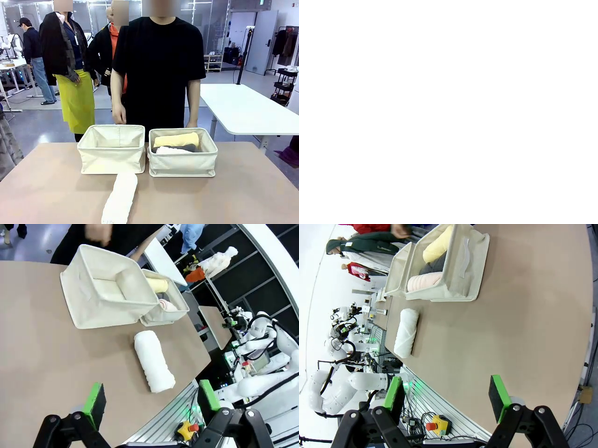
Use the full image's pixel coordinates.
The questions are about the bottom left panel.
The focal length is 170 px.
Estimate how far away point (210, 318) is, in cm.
209.7
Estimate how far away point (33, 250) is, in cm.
135.2
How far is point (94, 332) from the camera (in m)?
0.487
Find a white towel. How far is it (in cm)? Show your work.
Pixel: (153, 361)
Edge pixels: (142, 331), (164, 389)
Size in the image = √((164 - 142)² + (389 - 331)²) = 62 px
Physical size ≈ 20.2 cm
Distance = focal length × physical size / size in the image = 170 × 20.2 / 62 = 55.4 cm
